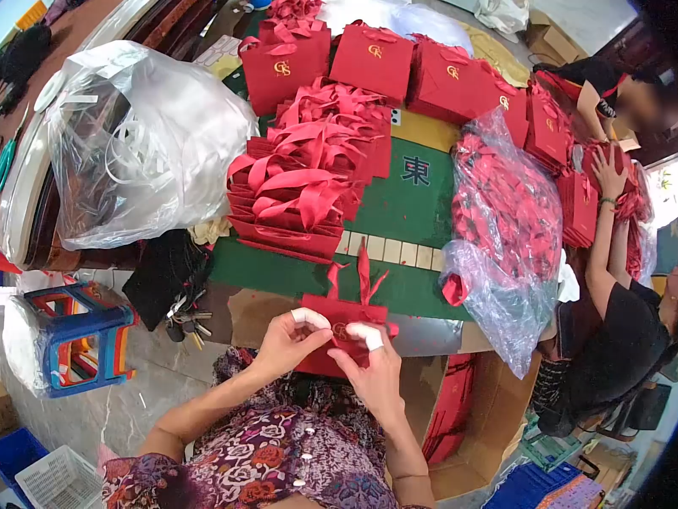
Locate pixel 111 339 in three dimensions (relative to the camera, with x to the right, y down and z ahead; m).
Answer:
(-0.781, 0.305, 0.616)

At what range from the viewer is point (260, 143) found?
322 mm

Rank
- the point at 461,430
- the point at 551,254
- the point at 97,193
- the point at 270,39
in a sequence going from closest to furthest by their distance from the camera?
1. the point at 97,193
2. the point at 270,39
3. the point at 551,254
4. the point at 461,430

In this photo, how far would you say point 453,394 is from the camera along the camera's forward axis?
72.8 cm

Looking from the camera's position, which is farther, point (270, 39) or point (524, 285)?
point (524, 285)

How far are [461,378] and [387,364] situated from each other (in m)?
0.61

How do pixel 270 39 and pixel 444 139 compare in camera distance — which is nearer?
pixel 270 39

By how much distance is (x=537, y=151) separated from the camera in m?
0.44

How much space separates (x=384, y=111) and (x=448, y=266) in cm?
29.1

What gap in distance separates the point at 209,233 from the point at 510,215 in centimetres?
54.1

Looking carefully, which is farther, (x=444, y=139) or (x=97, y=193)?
(x=444, y=139)

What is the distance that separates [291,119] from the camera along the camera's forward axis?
326mm

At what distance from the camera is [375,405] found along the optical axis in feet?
1.02

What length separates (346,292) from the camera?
1.441ft

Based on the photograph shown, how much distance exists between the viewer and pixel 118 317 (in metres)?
0.65

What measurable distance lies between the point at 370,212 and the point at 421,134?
0.21m

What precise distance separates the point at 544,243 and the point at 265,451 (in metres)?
0.57

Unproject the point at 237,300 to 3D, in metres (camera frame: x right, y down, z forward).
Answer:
(-0.170, 0.078, 0.415)

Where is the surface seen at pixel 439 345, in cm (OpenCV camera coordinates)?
(18.9, 16.8, 44.2)

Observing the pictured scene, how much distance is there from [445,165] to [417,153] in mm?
62

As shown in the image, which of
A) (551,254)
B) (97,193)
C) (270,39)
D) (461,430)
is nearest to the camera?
(97,193)

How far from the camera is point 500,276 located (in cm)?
41.2

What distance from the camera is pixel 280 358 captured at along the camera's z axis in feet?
1.04
